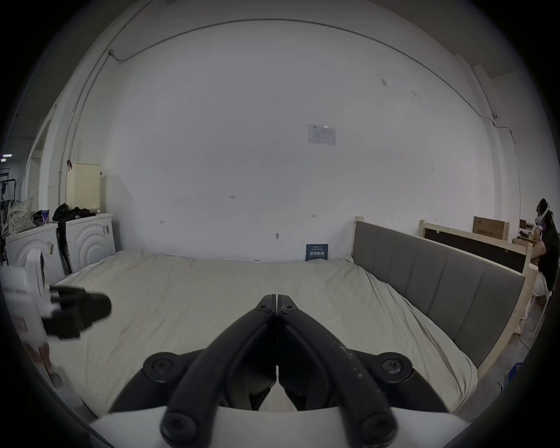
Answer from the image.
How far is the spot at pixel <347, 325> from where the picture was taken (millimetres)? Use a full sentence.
From the lens, the spot at pixel <347, 325> is about 489 mm away.
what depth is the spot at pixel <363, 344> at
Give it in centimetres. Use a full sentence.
The depth of the spot at pixel <363, 344> is 39.2 cm.
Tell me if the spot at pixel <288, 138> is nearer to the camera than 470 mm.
no
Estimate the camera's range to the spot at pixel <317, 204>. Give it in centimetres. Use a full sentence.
The estimated depth of the spot at pixel <317, 204> from the camera is 120.4 cm.
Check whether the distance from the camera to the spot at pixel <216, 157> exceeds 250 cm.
no
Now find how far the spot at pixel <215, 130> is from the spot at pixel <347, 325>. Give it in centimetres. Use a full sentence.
Measured point to point, the spot at pixel <347, 325> and the spot at pixel <215, 130> are 145.0 cm apart.
